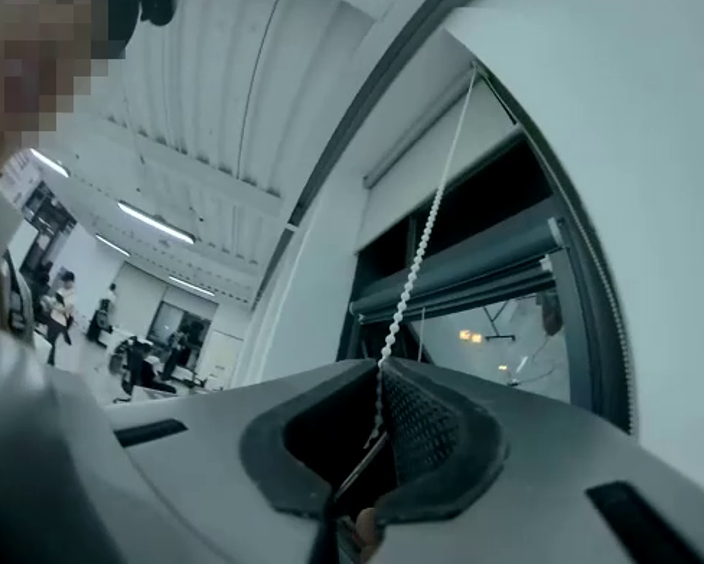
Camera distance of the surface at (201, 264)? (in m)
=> 4.18
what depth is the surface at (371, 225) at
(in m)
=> 0.91
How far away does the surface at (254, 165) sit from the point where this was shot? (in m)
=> 1.55
